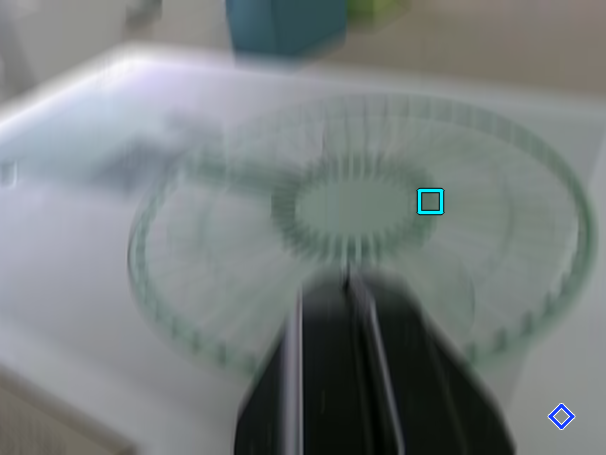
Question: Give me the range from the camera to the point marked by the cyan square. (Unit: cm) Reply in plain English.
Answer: The point marked by the cyan square has a depth from the camera of 13.6 cm.

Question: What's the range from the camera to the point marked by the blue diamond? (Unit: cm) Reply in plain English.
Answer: Seen from the camera, the point marked by the blue diamond lies at a depth of 8.6 cm.

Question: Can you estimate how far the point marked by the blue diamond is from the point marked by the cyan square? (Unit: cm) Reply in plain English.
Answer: The actual distance between the point marked by the cyan square and the point marked by the blue diamond is close to 6.3 cm.

